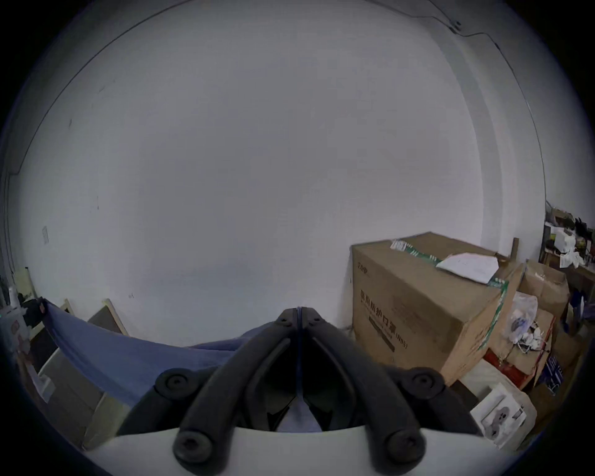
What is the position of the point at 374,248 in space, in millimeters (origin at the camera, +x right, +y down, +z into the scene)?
(349, 44, 748)

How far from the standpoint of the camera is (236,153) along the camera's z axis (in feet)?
2.08

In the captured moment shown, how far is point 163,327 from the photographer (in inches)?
29.30

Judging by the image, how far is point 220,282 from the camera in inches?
29.32

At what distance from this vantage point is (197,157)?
24.05 inches

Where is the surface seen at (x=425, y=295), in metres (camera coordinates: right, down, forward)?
(0.317, 0.142, 0.349)

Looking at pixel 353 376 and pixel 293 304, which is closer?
pixel 353 376

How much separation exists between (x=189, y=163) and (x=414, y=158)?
3.580 ft

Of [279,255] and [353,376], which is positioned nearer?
[353,376]

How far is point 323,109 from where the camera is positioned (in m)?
0.63

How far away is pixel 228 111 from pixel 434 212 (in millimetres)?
1204

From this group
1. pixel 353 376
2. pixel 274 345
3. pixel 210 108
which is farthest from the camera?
pixel 210 108

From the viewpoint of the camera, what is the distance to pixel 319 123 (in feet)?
2.12

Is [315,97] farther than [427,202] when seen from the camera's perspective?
No

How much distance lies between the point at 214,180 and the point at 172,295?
611 mm

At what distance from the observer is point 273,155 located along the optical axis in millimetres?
659

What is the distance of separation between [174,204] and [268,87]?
0.65 metres

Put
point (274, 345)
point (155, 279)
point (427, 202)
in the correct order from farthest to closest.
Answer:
point (427, 202) → point (155, 279) → point (274, 345)

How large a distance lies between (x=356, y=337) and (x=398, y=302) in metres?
0.51

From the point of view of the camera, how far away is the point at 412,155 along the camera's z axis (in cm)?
73.6

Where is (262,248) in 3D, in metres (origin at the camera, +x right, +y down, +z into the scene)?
(-0.151, 0.043, 0.742)

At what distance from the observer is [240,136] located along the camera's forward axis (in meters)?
0.62

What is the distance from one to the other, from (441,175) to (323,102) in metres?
0.81
